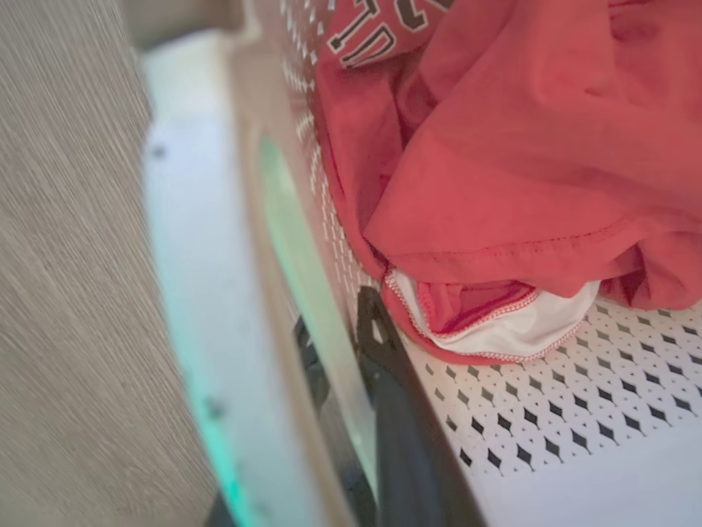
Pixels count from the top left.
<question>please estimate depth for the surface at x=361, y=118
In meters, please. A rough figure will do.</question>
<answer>about 0.14 meters</answer>
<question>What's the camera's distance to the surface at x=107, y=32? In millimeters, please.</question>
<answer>about 204 millimeters</answer>
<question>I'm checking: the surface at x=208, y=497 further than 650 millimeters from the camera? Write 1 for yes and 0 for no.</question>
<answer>0</answer>
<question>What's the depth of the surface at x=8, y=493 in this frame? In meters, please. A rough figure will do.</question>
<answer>about 0.33 meters</answer>
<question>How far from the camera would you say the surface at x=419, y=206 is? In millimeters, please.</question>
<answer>about 129 millimeters</answer>
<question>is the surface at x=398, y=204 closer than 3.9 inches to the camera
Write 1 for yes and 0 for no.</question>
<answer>0</answer>
